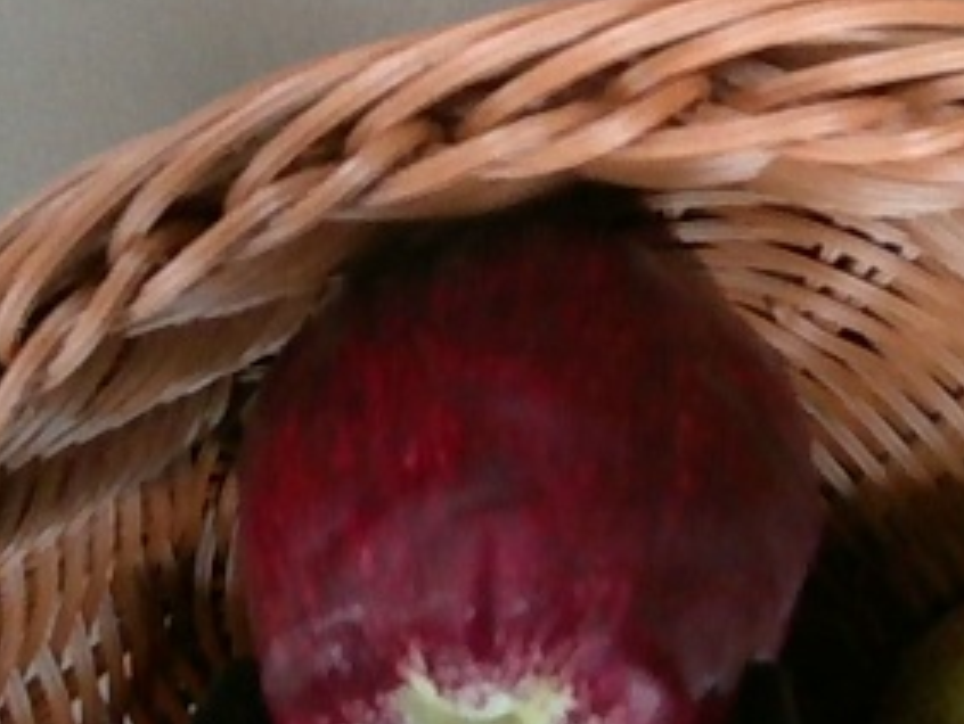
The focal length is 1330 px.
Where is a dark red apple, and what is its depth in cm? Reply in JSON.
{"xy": [507, 507], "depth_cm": 12.5}
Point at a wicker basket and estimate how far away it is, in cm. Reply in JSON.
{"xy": [678, 110], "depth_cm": 12.4}
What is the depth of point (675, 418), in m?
0.134
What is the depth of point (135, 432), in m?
0.177
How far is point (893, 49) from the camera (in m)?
0.122
